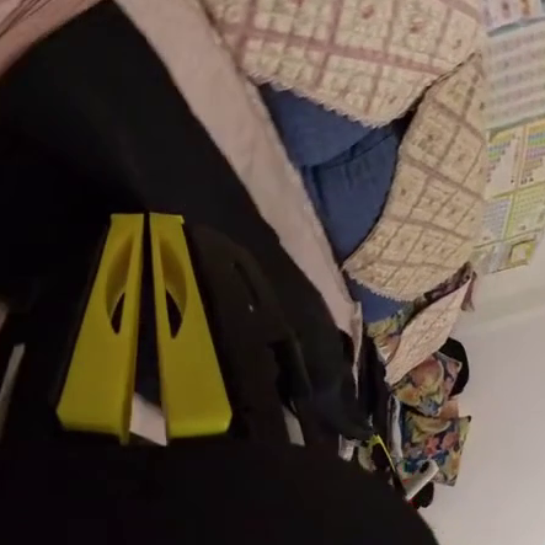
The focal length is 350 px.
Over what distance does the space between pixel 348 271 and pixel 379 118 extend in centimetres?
70.8

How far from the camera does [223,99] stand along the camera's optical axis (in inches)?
23.04

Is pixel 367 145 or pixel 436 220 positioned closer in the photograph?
pixel 367 145

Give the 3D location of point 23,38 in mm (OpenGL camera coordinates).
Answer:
(-188, 189, -186)

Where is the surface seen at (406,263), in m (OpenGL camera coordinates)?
(0.612, 0.024, -1.590)

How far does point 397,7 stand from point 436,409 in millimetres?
3164

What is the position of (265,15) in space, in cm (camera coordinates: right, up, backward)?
(2.2, 52.6, -61.4)

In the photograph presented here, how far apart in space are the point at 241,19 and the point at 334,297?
1011 mm

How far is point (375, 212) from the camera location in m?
1.267

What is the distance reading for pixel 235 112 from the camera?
24.79 inches

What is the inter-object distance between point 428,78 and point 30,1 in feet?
3.543

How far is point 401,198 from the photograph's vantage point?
4.127ft

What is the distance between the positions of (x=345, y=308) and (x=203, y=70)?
48.52 inches

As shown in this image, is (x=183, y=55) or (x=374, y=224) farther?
(x=374, y=224)

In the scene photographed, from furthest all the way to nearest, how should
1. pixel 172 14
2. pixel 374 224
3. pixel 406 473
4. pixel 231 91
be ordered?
pixel 406 473 → pixel 374 224 → pixel 231 91 → pixel 172 14

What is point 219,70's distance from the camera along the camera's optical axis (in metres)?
0.596

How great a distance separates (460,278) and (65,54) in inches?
93.91

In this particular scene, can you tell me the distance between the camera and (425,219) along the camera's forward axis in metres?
1.408

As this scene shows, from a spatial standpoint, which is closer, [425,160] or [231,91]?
[231,91]

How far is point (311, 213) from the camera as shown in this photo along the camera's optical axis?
1224mm

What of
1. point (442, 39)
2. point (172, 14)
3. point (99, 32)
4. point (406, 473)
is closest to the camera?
point (99, 32)

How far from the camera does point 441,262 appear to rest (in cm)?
176.0

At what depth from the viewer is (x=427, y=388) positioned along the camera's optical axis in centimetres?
304.7
